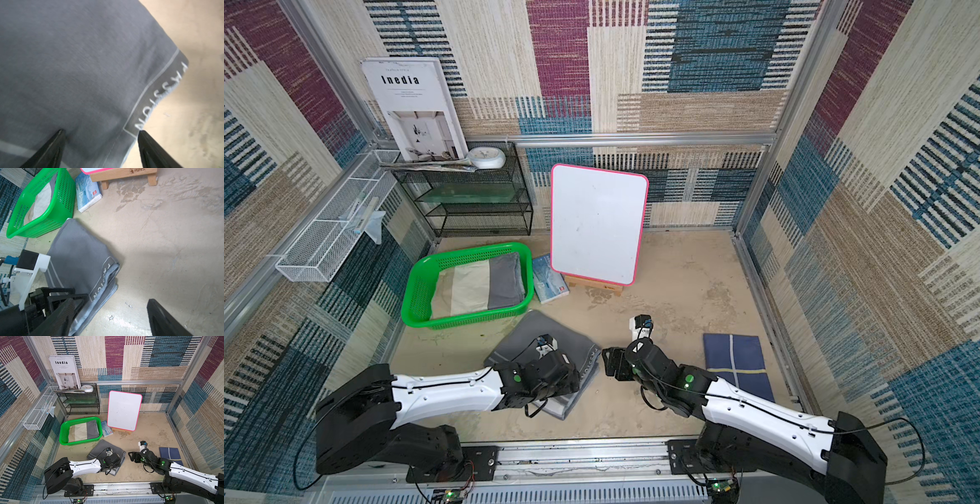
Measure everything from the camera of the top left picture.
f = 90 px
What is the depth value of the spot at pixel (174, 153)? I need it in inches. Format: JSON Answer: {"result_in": 6.6}
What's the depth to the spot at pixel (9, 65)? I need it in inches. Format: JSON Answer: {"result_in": 2.7}
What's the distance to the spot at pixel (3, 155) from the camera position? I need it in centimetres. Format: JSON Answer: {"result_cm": 6.8}
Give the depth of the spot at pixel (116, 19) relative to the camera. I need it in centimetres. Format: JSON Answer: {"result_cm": 10.4}
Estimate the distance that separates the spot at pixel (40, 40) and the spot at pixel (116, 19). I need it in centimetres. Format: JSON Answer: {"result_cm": 7.9}
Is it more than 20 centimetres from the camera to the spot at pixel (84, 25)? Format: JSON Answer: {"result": false}
